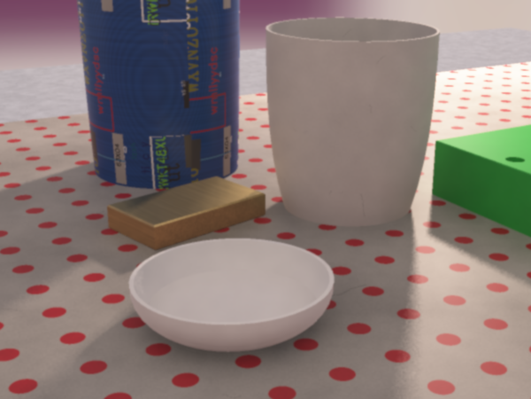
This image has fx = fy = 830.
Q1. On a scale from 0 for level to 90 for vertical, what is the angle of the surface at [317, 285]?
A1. 57 degrees

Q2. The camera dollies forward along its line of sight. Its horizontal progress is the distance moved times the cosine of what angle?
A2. 19 degrees

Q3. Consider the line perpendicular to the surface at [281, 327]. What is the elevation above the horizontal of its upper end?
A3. 10 degrees

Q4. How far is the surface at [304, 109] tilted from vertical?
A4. 2 degrees

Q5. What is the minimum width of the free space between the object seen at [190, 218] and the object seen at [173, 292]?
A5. 36 mm

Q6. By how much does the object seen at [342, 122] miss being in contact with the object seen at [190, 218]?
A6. 11 mm

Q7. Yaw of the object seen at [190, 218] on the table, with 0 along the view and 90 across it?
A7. 48 degrees

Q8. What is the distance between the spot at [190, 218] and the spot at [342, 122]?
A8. 88 mm

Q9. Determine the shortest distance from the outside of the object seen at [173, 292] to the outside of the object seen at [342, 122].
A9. 64 mm

